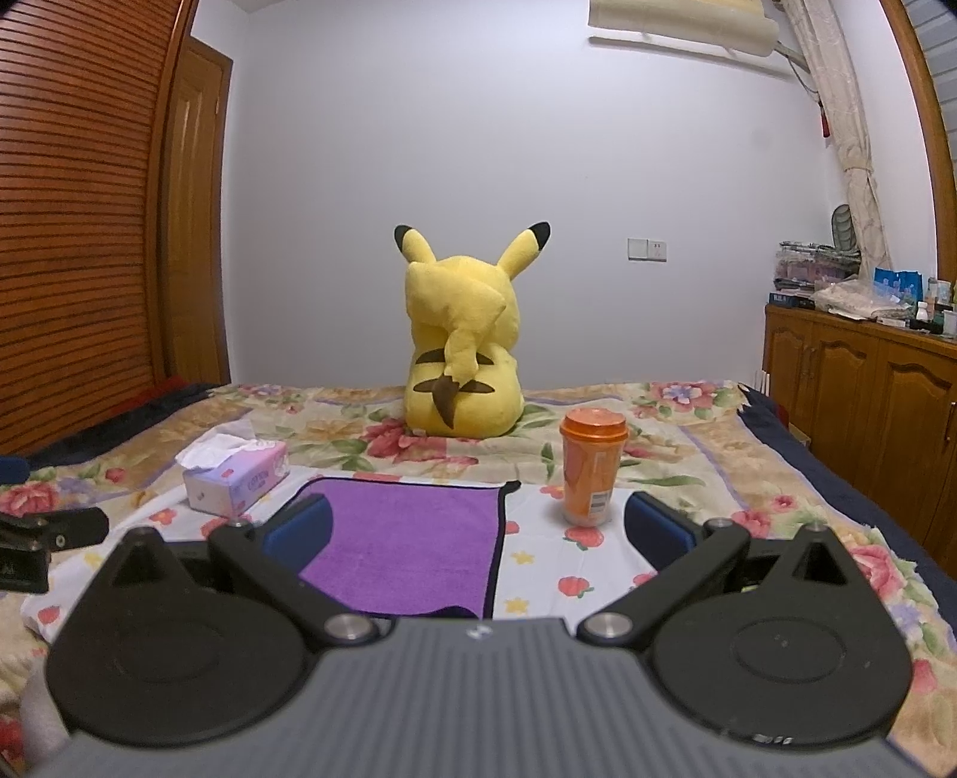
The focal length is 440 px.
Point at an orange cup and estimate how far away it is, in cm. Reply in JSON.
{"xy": [593, 433], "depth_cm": 48.5}
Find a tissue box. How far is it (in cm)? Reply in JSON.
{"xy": [224, 490], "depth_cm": 49.4}
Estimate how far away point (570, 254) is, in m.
1.743
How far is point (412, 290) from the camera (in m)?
0.821
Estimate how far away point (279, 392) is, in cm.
112.2
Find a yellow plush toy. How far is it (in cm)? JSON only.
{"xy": [463, 390], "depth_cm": 83.1}
